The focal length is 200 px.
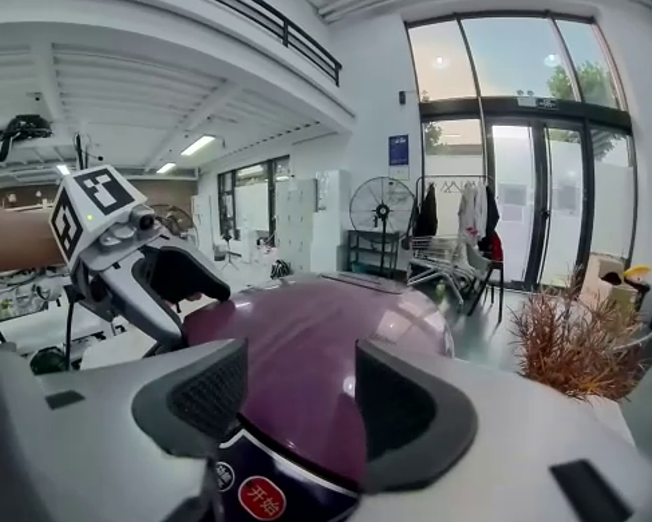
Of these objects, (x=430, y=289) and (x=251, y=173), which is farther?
(x=251, y=173)

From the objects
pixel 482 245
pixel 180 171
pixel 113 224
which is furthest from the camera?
pixel 180 171

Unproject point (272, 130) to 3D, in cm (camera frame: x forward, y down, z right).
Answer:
(336.6, -252.7, -99.2)

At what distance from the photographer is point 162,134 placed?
2.633m

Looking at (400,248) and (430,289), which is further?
(400,248)

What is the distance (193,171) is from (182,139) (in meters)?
2.618

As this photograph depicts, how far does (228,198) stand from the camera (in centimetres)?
504.5

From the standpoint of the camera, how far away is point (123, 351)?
0.344 m

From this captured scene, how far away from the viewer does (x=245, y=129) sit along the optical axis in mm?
3154

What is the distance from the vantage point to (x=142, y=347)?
1.238 feet

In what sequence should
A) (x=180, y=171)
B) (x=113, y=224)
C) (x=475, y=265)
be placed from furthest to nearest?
(x=180, y=171), (x=475, y=265), (x=113, y=224)

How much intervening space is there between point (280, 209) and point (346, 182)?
1312 millimetres

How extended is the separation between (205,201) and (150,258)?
5.824 m

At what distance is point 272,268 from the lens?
3.679m

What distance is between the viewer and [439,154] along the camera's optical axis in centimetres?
261.8

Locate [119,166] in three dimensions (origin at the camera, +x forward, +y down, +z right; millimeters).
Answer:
(3293, -2357, -5216)

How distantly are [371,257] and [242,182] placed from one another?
12.850ft

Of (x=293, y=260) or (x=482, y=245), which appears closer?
(x=482, y=245)

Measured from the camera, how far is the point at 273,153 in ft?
12.902

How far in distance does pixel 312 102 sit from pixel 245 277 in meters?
3.187

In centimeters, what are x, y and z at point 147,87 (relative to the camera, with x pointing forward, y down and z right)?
(131.1, -199.5, -200.6)

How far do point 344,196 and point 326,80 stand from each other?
1681 mm

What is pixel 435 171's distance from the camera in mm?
2713
